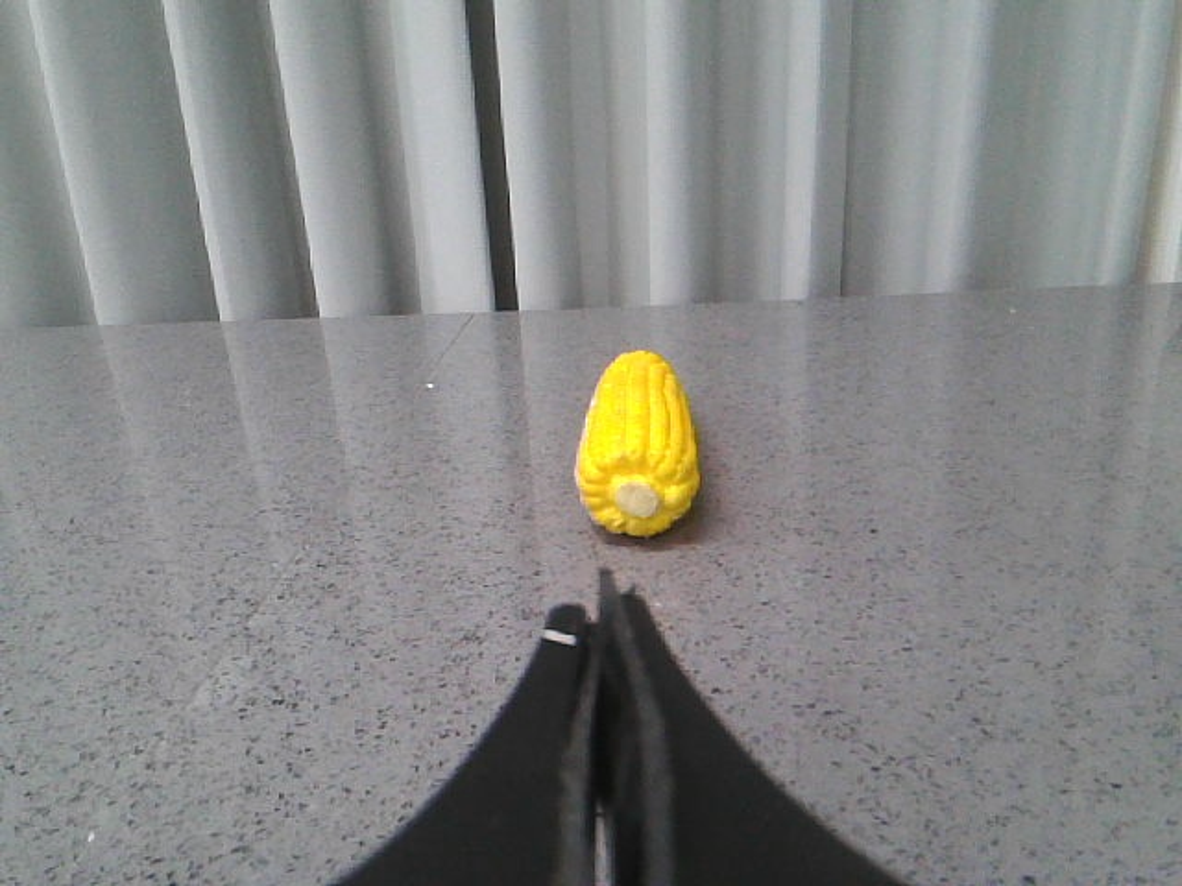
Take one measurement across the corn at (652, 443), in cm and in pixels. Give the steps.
True size ≈ 4.8 cm
Opposite edges: (580, 443), (695, 443)
Size in the image = 695 − 580 = 115 px
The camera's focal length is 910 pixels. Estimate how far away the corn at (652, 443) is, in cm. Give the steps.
Distance = focal length × true size ÷ size in the image = 910 × 4.8 ÷ 115 = 38.0 cm
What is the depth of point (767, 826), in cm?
6.7
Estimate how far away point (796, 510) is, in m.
0.387
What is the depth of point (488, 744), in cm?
8.1
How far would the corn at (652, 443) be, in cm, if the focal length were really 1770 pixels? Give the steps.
Distance = focal length × true size ÷ size in the image = 1770 × 4.8 ÷ 115 = 73.9 cm
